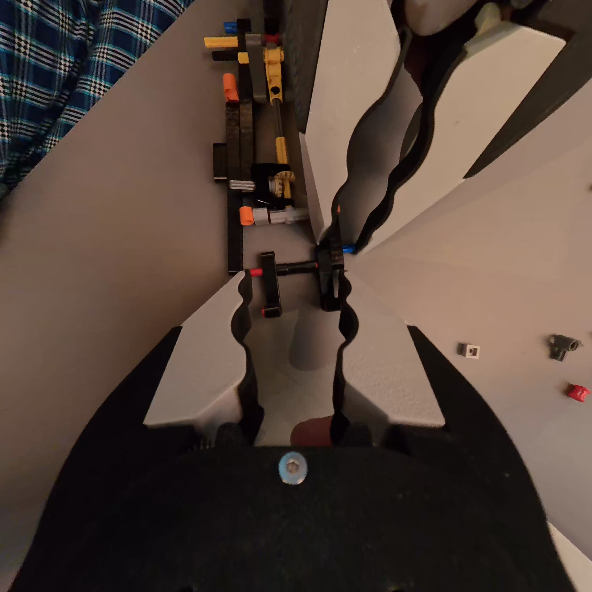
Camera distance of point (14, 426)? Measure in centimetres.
About 15.5 cm
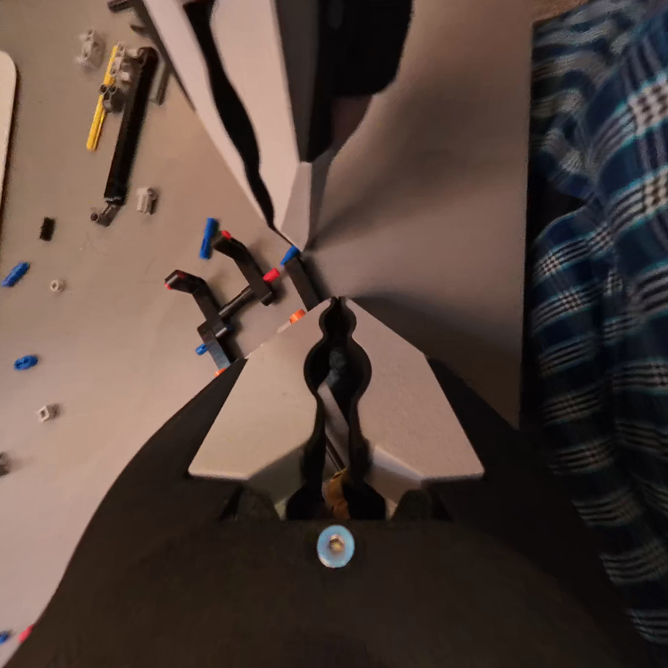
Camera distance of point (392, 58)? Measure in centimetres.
About 9.2 cm
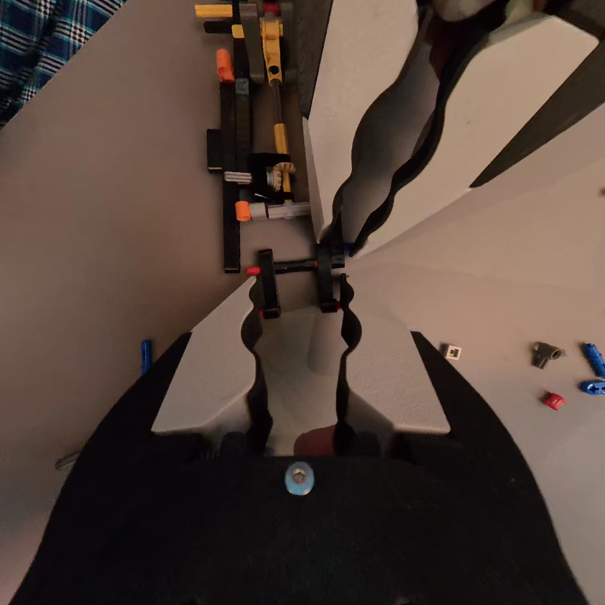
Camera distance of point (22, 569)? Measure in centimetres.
About 16.8 cm
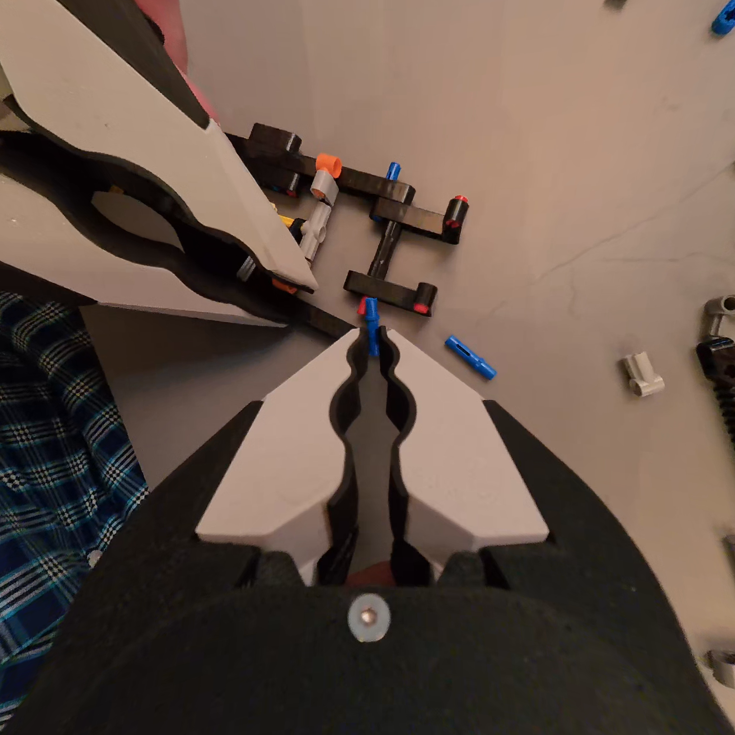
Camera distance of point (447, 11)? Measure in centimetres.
About 15.6 cm
